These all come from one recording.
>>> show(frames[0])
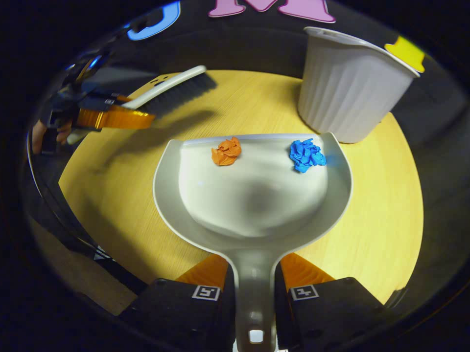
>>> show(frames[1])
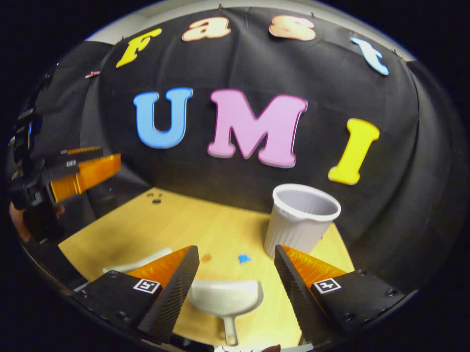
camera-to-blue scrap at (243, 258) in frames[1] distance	47.0 cm.
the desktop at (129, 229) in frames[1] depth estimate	51.7 cm.
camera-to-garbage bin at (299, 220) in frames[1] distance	35.8 cm.
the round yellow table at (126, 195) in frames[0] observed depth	22.7 cm.
